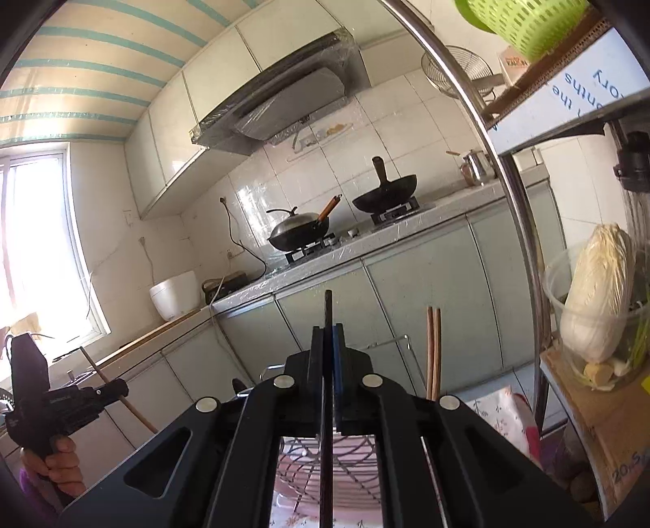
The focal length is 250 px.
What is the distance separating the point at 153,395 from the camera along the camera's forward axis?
69.2 centimetres

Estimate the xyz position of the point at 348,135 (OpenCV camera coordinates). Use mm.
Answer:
(128, -760, 1301)

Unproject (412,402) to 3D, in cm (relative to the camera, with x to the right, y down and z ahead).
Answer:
(2.7, 4.3, 6.8)

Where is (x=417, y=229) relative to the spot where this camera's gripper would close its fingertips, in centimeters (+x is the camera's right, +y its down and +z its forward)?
(29.6, -16.1, 64.9)

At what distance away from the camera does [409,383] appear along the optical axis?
0.94 metres

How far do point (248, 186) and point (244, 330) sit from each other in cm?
96.2

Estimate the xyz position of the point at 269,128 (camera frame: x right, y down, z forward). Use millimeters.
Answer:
(-332, -807, 1272)

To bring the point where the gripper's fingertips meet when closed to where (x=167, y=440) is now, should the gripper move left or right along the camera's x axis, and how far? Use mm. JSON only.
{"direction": "left", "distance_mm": 47}

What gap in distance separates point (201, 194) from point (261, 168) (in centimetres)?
56.9

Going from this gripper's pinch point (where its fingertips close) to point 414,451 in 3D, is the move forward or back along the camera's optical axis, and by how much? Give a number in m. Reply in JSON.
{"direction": "back", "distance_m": 0.081}

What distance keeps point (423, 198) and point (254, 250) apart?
1.13 meters

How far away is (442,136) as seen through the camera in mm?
1142

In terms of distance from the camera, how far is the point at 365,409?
0.07 m

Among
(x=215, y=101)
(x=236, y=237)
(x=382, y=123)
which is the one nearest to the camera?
(x=215, y=101)

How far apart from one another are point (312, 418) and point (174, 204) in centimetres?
192.6

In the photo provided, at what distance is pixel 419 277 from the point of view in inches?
32.36

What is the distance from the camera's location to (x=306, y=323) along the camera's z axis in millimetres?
1004

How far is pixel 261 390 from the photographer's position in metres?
0.07

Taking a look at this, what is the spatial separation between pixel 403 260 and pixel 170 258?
1.62 m

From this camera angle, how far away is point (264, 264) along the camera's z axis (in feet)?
5.44

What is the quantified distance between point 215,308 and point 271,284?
1.211 ft

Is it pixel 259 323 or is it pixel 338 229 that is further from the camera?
pixel 338 229

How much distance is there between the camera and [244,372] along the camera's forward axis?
46.49 inches

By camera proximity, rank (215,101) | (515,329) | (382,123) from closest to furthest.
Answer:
(515,329) → (215,101) → (382,123)

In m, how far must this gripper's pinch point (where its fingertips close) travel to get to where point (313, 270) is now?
0.80

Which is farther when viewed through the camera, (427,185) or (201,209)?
(201,209)

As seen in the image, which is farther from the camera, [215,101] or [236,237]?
[236,237]
